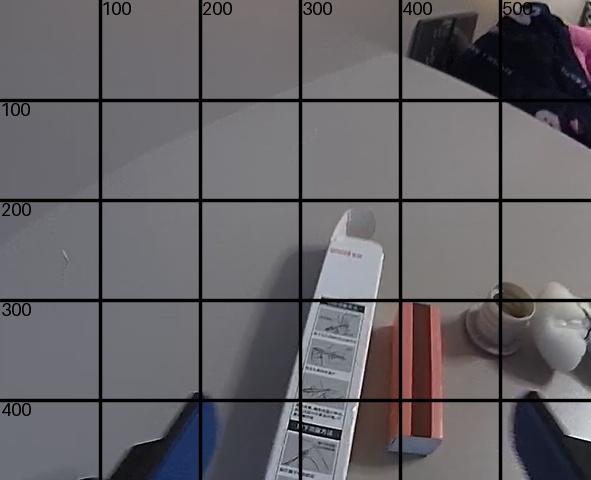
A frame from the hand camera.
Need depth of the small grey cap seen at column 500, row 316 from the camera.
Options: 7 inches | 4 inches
7 inches
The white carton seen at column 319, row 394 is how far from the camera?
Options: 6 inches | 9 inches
6 inches
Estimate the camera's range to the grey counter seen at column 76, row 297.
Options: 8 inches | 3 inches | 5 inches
8 inches
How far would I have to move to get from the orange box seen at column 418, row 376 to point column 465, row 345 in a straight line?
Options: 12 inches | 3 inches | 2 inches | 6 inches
2 inches
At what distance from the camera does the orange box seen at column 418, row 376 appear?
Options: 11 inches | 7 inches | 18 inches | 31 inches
7 inches
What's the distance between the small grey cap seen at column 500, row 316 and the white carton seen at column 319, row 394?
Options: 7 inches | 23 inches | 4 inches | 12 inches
4 inches
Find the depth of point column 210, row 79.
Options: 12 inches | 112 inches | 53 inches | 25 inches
12 inches
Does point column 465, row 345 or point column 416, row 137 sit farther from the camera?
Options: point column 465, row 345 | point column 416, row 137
point column 416, row 137
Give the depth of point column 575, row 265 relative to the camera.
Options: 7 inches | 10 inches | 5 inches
10 inches
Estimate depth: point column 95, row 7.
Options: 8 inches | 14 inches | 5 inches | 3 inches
8 inches
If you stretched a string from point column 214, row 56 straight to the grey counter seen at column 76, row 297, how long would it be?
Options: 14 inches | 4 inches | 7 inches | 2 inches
7 inches
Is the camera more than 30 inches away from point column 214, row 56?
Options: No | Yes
No
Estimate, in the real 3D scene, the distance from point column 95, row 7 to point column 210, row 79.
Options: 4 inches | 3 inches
4 inches
